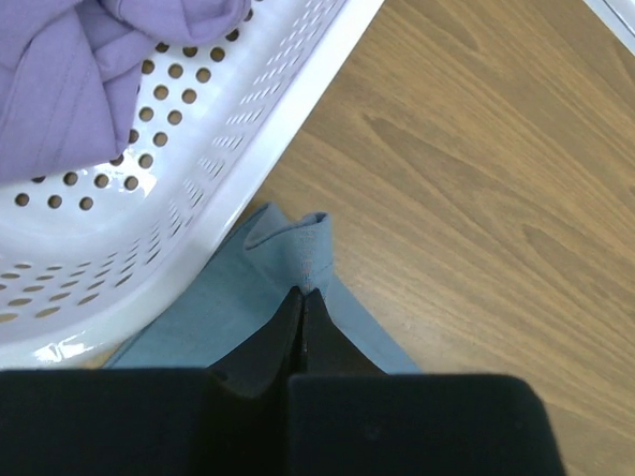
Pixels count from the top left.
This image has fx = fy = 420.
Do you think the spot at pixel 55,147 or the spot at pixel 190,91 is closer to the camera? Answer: The spot at pixel 55,147 is closest.
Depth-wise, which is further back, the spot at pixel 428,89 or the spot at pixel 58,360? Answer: My answer is the spot at pixel 428,89.
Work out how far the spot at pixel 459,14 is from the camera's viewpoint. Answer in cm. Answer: The camera is 23.5 centimetres from the spot at pixel 459,14.
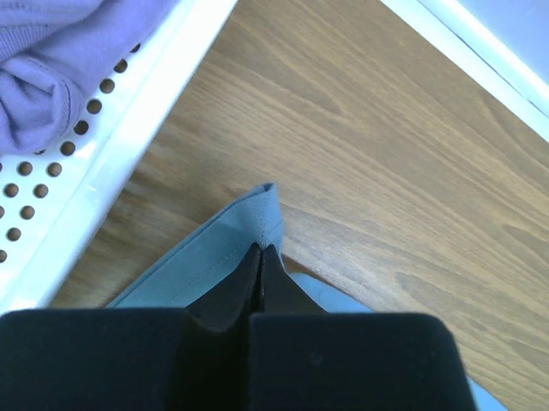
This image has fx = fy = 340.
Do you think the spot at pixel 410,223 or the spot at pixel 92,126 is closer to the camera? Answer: The spot at pixel 92,126 is closest.
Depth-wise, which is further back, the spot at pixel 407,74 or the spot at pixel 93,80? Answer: My answer is the spot at pixel 407,74.
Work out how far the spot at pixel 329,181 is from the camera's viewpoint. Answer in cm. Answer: The camera is 20.1 centimetres from the spot at pixel 329,181.
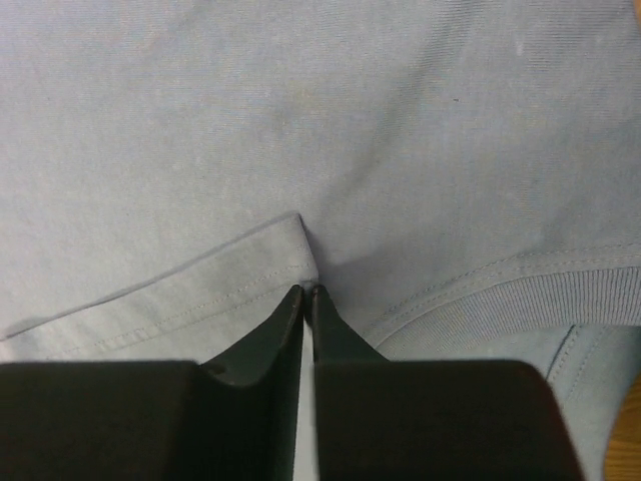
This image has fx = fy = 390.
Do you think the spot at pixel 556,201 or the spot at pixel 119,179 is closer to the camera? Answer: The spot at pixel 556,201 is closest.
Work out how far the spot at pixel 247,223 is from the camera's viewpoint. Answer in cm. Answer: The camera is 15.2 centimetres from the spot at pixel 247,223.
